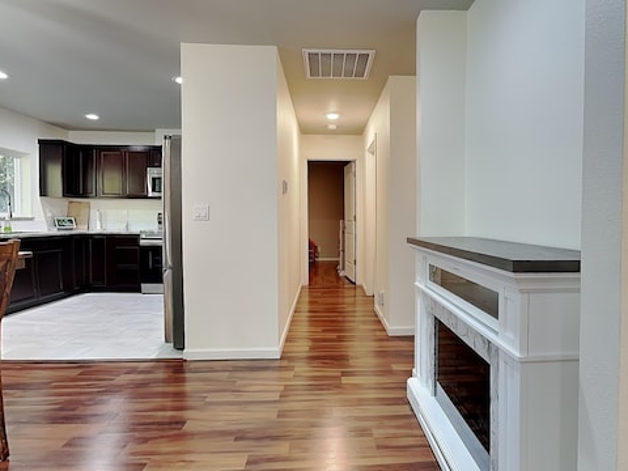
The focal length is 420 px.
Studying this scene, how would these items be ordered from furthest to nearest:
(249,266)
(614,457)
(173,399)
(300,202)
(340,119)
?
(300,202) > (340,119) > (249,266) > (173,399) > (614,457)

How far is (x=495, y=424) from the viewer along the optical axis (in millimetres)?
1311

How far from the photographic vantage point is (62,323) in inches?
176

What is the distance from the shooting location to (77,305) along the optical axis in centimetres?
533

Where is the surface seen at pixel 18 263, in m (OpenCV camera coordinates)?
(-1.54, 0.15, 2.34)

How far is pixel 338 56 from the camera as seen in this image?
3.26m

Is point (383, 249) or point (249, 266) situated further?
point (383, 249)

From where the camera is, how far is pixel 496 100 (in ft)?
6.74

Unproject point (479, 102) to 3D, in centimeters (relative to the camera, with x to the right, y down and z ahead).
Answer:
(93, -74, 227)

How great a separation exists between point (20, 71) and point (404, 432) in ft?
14.2

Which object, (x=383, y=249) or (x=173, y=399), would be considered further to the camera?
(x=383, y=249)

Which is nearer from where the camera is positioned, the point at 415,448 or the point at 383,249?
the point at 415,448

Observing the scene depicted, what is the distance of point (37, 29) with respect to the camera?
2.99 metres

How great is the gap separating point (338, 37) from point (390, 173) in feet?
4.32

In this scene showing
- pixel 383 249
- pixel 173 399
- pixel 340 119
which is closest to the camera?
pixel 173 399

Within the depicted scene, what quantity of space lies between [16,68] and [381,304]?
3.98m

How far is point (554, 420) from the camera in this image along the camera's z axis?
113 cm

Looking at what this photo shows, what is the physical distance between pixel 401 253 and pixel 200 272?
5.76 feet

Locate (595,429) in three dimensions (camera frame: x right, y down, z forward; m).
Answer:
(0.56, 0.38, 0.79)

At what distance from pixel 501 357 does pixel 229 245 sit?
92.6 inches

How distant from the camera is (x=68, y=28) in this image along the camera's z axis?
9.63 feet

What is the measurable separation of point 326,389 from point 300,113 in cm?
342

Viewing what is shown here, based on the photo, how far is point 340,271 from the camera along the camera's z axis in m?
8.00
